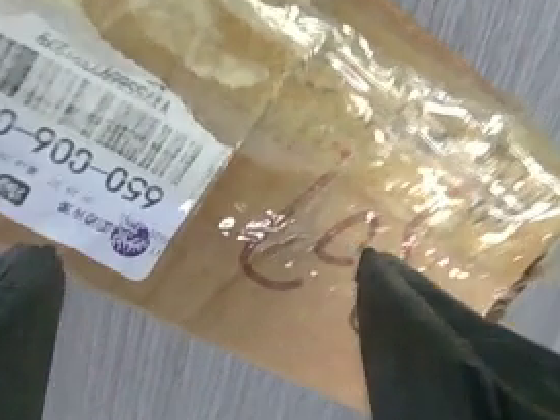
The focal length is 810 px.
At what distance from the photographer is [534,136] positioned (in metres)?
0.175

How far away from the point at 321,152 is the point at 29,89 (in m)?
0.058

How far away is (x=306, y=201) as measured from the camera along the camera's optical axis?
0.167 metres

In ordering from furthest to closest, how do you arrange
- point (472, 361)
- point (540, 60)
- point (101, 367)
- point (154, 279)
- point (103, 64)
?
point (101, 367), point (540, 60), point (154, 279), point (103, 64), point (472, 361)

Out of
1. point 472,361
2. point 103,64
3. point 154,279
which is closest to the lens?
point 472,361

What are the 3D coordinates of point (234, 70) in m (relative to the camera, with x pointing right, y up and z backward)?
(-0.009, 0.027, -0.152)

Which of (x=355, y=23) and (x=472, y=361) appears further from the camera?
(x=355, y=23)

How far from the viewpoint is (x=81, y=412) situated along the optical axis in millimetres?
273

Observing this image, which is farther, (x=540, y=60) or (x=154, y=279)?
(x=540, y=60)

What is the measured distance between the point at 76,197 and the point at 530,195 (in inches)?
3.78

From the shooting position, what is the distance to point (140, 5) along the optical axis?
0.144 m

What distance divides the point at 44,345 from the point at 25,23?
59mm

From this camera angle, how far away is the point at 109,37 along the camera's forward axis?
0.478ft

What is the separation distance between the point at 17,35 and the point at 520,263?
0.118 m

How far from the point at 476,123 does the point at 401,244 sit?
30 mm

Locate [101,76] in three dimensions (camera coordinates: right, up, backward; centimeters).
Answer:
(-3.4, 2.5, -14.9)

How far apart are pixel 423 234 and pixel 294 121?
0.132 ft

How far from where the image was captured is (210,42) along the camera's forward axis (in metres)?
0.149

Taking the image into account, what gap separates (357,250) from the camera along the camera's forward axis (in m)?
0.176

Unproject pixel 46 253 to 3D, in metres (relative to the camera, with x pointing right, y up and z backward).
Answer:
(-0.039, -0.007, -0.131)

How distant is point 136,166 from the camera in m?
0.159

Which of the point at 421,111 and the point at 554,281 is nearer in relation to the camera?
the point at 421,111

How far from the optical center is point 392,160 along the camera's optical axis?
16.7cm
